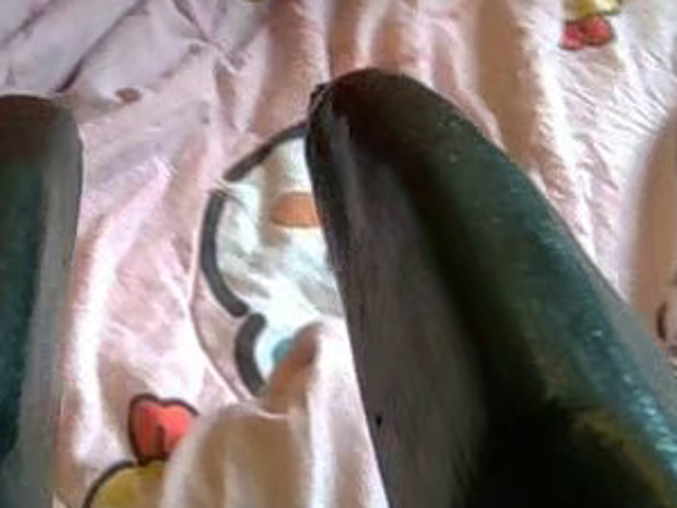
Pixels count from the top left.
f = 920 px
<question>Which has the lower depth value, the point at (601, 193) or the point at (222, 506)?</question>
<answer>point at (222, 506)</answer>
<question>Determine whether the point at (669, 238) is located at a distance greater than 30cm from the camera.</question>
<answer>yes</answer>
<question>Which one is closer up, the point at (238, 25) or the point at (102, 389)?</question>
<answer>point at (102, 389)</answer>
<question>Give me the direct distance from the point at (601, 193) to the point at (547, 170). I need it in cm. Leave out the unit.</question>
<answer>3.7</answer>
<question>Give the 3D distance separating the point at (222, 506) and the point at (238, 25). I need it in cm. Leave out the unit.</question>
<answer>38.9</answer>
<question>So how far is the point at (102, 389) from the point at (669, 238), in cm? Leave out the unit.</question>
<answer>32.1</answer>
<question>Is the gap between the camera and the point at (547, 170) smaller than 23cm?</question>
<answer>no</answer>
<question>Compute the depth of the point at (25, 222) in camera coordinates. I need it in cm. Leave out the unit.</question>
<answer>7.0</answer>
